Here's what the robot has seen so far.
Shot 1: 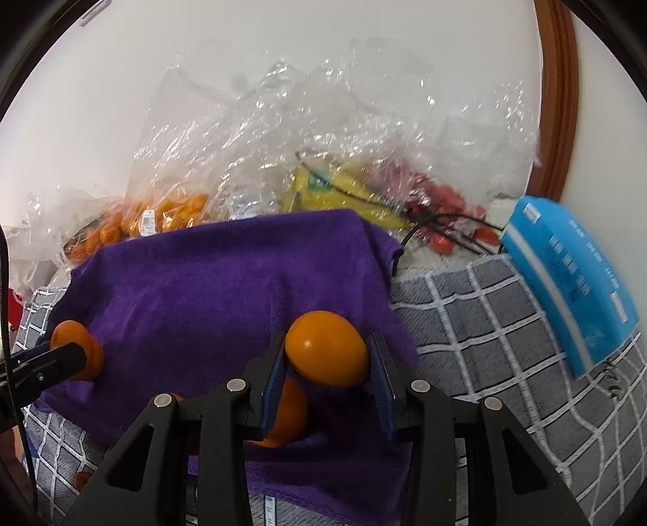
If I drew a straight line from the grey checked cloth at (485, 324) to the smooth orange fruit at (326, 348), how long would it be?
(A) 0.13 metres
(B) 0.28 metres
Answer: A
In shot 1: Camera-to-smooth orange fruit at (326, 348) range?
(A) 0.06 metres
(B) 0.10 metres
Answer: B
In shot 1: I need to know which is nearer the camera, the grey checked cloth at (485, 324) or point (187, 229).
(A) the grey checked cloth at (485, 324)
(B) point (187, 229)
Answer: A
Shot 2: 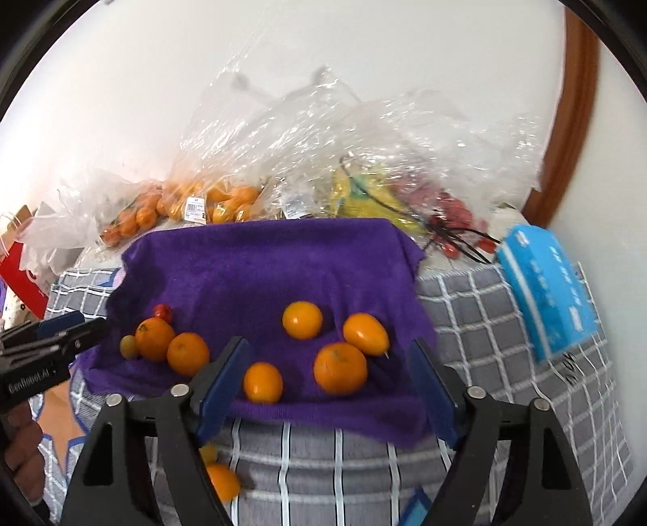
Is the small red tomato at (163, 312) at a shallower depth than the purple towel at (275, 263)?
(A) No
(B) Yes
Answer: B
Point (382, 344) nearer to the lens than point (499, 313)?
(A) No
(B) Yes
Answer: B
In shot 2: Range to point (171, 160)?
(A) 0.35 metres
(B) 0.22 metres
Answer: A
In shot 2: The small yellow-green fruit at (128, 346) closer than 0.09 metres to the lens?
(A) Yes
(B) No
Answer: B
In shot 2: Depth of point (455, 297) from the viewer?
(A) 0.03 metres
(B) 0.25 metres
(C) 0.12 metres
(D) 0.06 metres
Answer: B
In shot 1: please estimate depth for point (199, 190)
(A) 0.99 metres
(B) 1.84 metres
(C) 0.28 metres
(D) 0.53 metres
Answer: C
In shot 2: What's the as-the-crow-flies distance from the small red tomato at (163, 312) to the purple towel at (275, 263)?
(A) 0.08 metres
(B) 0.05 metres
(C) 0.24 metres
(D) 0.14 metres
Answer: D
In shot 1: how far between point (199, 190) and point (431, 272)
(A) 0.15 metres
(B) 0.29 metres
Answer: B
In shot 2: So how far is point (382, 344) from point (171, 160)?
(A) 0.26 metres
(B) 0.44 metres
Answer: B
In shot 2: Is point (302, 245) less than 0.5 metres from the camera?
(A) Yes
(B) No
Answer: A
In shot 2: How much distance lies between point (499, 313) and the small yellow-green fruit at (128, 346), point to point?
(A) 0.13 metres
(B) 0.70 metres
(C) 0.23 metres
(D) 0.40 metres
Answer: D
